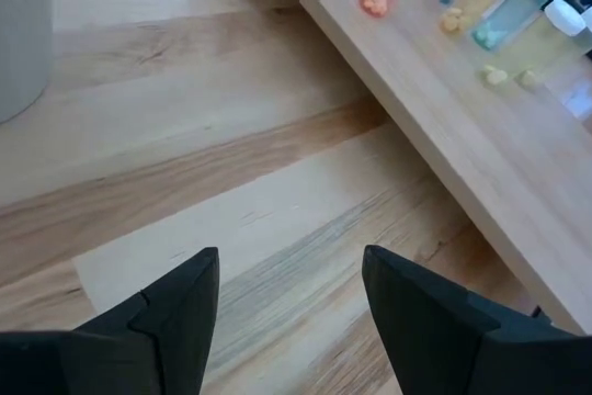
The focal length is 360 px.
Q: Lateral offset, tool tip to the yellow bottle at (534, 49) (inches)?
A: 8.2in to the right
Q: In the direction the gripper is pointing, how far off is the yellow bottle at (534, 49) (inches)?
A: 8.1in
Q: how far is the yellow bottle at (534, 49) off the gripper line vertically in the hand cam
Report lengths in inches.
A: 2.9in up
